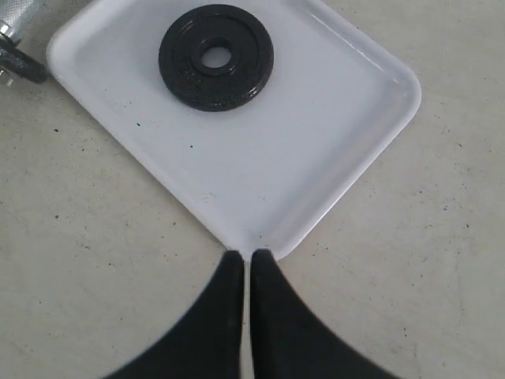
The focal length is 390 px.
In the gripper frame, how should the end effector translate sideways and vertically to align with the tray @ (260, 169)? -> Shift 0.010 metres to the right and 0.030 metres down.
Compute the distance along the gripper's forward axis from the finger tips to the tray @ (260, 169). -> 0.180 metres more.
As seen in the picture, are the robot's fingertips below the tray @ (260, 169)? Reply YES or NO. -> YES.
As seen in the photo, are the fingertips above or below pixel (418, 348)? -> The fingertips appear above pixel (418, 348) in the photo.
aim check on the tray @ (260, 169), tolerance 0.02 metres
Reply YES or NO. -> NO.
